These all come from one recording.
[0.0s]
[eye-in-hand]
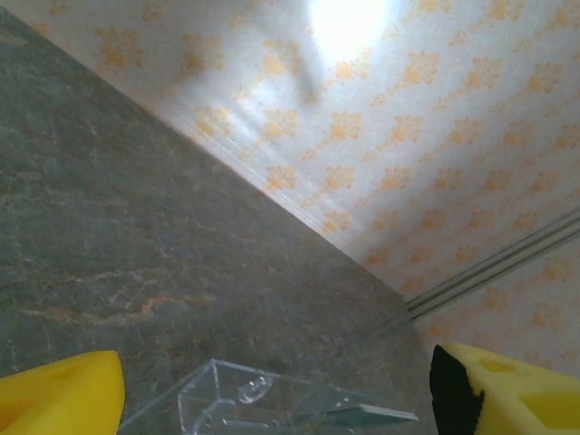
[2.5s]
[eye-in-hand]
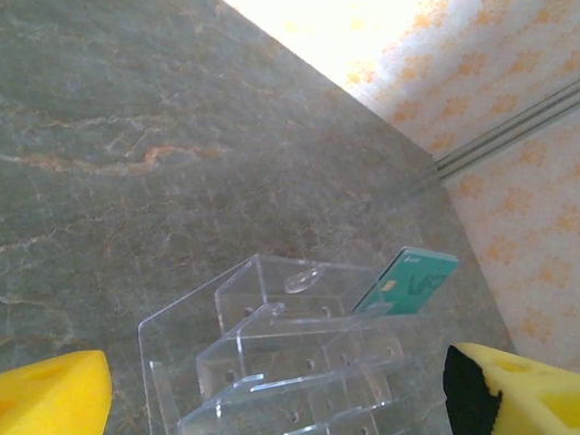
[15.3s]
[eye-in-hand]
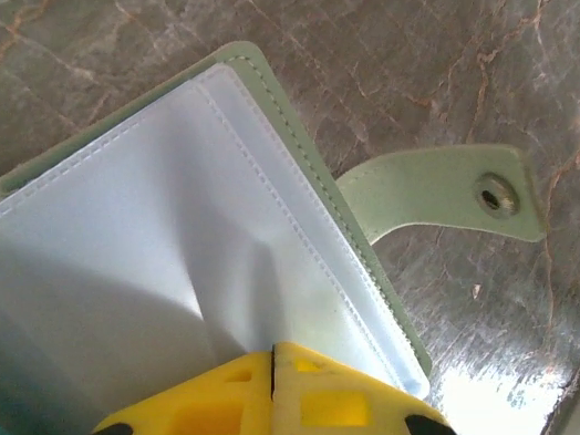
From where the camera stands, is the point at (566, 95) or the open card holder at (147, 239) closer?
open card holder at (147, 239)

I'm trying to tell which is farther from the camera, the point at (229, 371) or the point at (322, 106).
point at (322, 106)

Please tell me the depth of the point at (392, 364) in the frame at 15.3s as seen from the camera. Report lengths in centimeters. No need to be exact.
11

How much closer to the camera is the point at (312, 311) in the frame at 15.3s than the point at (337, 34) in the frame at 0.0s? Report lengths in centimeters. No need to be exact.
43

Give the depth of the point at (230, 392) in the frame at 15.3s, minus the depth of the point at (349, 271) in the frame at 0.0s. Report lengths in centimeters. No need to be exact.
-70

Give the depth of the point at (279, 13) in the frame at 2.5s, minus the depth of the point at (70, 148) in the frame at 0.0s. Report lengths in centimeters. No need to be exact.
17

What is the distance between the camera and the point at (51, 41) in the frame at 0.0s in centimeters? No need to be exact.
45

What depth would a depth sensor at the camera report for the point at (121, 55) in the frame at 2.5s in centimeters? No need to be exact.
33

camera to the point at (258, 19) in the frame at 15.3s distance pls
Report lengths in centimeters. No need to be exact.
10

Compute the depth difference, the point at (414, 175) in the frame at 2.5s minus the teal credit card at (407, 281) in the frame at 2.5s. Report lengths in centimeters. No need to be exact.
47

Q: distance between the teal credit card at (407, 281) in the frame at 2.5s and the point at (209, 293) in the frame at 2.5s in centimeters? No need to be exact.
13

